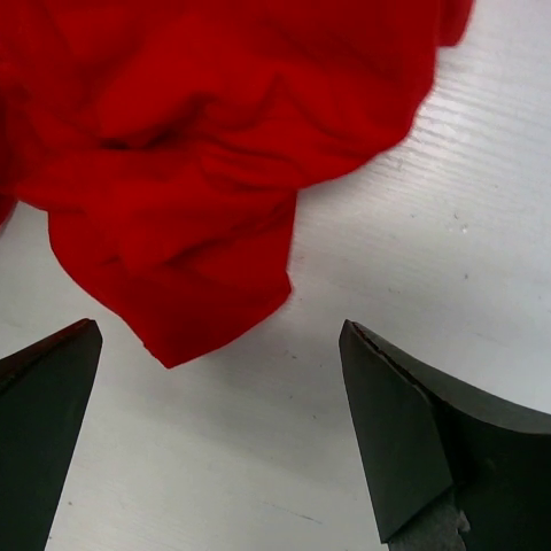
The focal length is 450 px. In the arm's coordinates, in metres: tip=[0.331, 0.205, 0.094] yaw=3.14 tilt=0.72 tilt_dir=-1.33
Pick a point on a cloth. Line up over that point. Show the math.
Cloth: pixel (167, 125)
Spot straight below the gripper: (255, 289)
Offset right in the picture ≈ -0.026 m
Offset up in the picture ≈ 0.070 m
Picture right, in the arm's axes = (cos(yaw), sin(yaw)) = (cos(3.14), sin(3.14)) = (-1.000, 0.002)
Picture up, in the arm's axes = (-sin(yaw), cos(yaw)) = (-0.002, -1.000)
Move = offset right * picture right + offset up * picture up = -0.026 * (-1.000, 0.002) + 0.070 * (-0.002, -1.000) = (0.026, -0.070) m
New position = tip + move = (0.331, 0.205) + (0.026, -0.070) = (0.357, 0.135) m
Distance to move = sqrt(0.026^2 + (-0.070)^2) = 0.075 m
Lined up to begin with (within 0.02 m)? 0.075 >= 0.02, so no
